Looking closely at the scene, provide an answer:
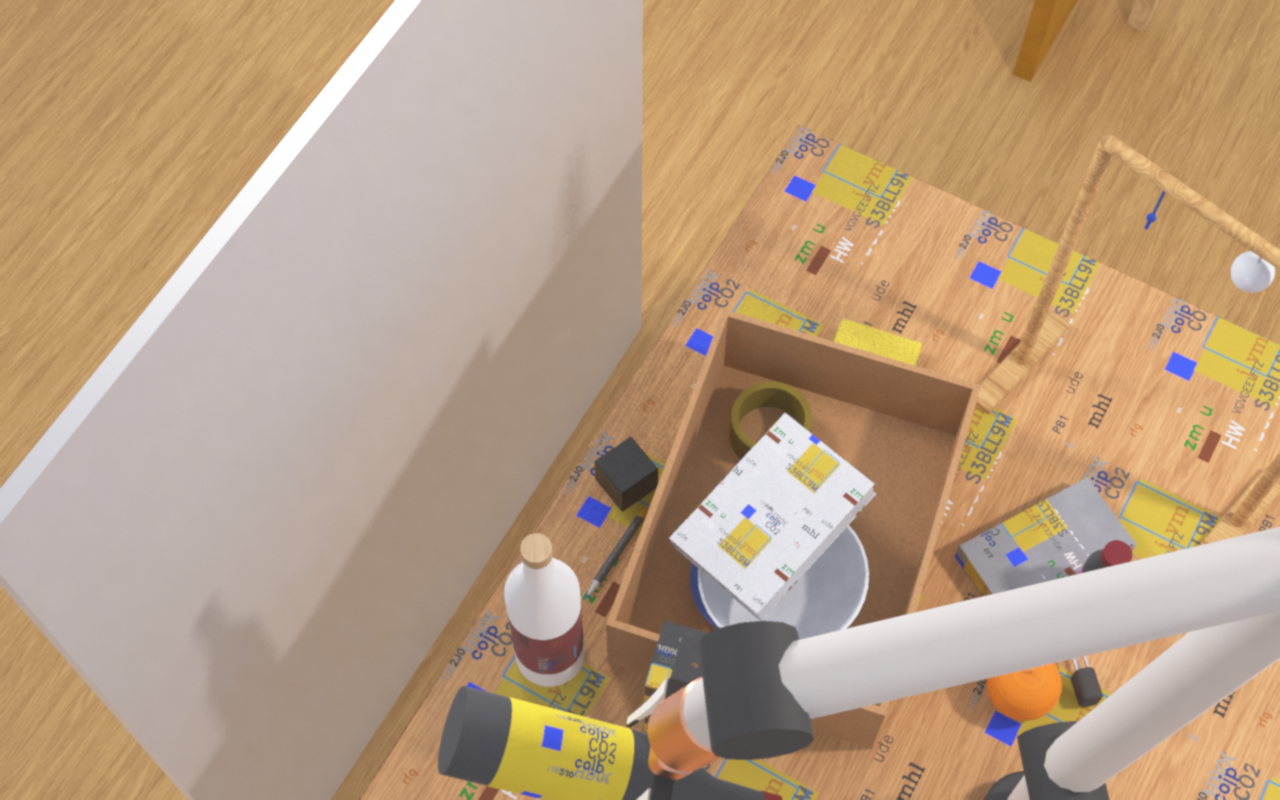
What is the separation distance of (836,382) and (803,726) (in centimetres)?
85.7

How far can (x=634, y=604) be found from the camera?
1.96 metres

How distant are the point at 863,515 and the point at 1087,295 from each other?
0.41m

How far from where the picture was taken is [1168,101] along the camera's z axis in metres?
3.22

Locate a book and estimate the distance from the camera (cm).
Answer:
(773, 516), 188.8 cm

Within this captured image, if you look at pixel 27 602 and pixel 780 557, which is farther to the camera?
pixel 780 557

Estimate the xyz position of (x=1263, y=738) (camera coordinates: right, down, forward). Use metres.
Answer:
(0.670, 0.364, 1.905)

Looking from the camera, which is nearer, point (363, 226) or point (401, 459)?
point (363, 226)

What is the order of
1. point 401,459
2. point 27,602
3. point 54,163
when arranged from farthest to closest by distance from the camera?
point 54,163 > point 401,459 > point 27,602

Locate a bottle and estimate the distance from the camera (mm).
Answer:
(544, 615), 1755 mm

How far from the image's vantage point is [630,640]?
185.5cm

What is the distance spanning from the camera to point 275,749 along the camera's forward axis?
7.557 ft

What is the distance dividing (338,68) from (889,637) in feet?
7.46

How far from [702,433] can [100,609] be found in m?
0.72

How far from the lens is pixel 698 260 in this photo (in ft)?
10.05

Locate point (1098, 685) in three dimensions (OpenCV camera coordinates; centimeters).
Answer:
(49.1, 30.6, 190.0)

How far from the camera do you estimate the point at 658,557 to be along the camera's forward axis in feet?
6.55

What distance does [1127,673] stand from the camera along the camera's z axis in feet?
6.36

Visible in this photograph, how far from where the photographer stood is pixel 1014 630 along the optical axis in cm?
122.5
